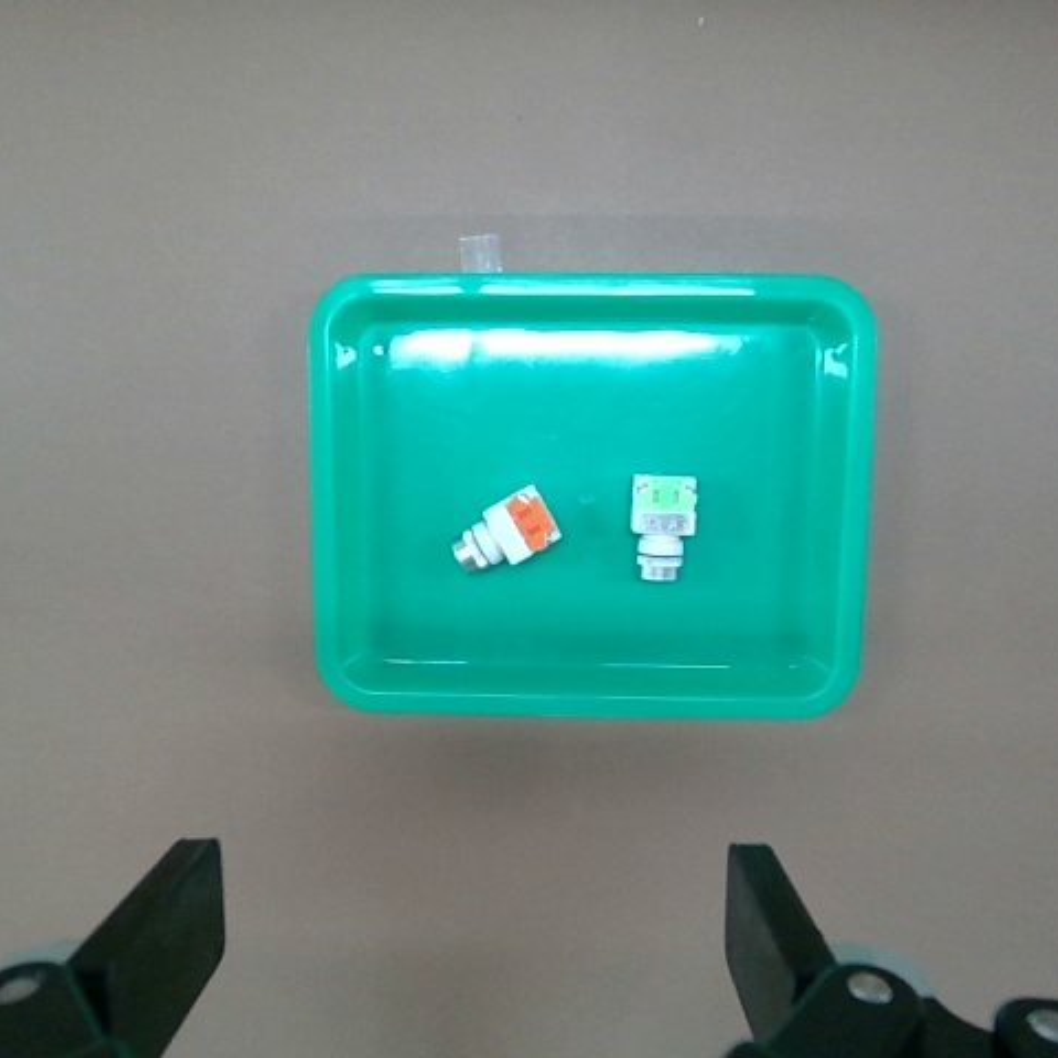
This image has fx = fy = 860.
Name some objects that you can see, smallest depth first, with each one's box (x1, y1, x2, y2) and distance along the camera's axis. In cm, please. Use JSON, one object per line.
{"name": "white connector with green", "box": [630, 474, 699, 582], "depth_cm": 50.6}
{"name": "white connector with orange", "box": [454, 485, 562, 571], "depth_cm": 50.9}
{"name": "green plastic tray", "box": [309, 273, 877, 719], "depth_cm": 53.2}

